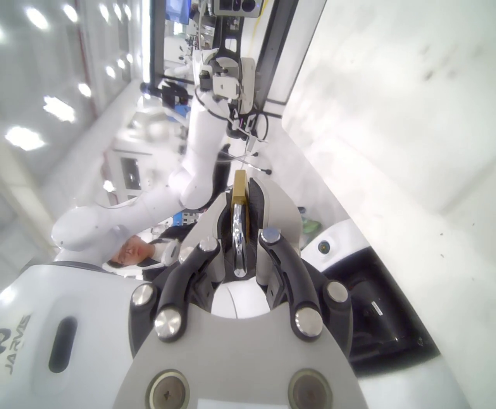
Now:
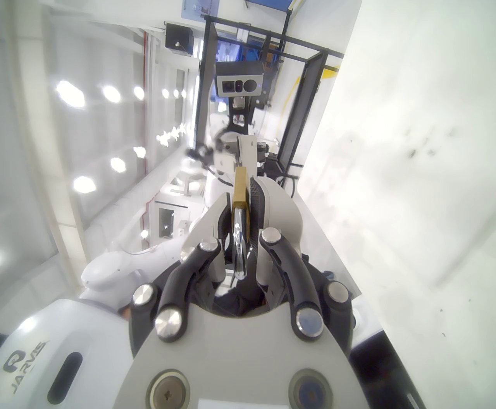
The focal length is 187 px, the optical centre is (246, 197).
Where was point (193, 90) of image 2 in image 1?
[139, 6]
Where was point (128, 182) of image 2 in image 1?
[76, 129]
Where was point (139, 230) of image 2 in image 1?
[102, 183]
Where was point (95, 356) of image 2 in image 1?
[91, 315]
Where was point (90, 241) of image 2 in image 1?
[50, 200]
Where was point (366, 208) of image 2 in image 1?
[366, 139]
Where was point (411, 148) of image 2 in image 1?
[427, 69]
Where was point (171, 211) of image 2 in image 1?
[134, 160]
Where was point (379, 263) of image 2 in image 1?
[377, 193]
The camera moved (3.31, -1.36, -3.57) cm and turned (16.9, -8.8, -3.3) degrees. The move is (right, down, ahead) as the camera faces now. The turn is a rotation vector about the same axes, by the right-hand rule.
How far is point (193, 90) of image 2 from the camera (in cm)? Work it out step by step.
Match in image 1: (139, 6)
Lens distortion: too large to triangulate
Depth by eye ≈ 488.4 cm
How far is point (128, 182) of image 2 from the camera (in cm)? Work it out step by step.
Match in image 1: (76, 129)
Lens distortion: too large to triangulate
Depth by eye ≈ 416.8 cm
